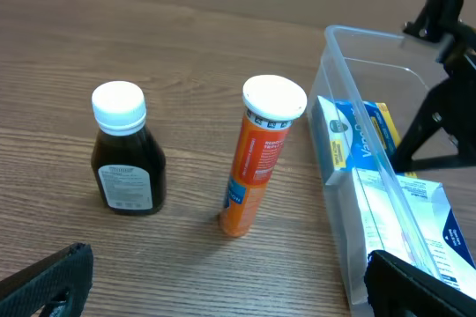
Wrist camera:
To centre the brown bottle at (128, 157) in a zoomed-in view, which direction should the image itself be dragged, left or right? Answer: right
If this photo were flipped top-to-bottom, on which side of centre would the brown bottle at (128, 157) be: left or right? Answer: left
Which side of the white cap at (118, 100) is its far side from the gripper, right or left, as the camera sees it? Answer: left
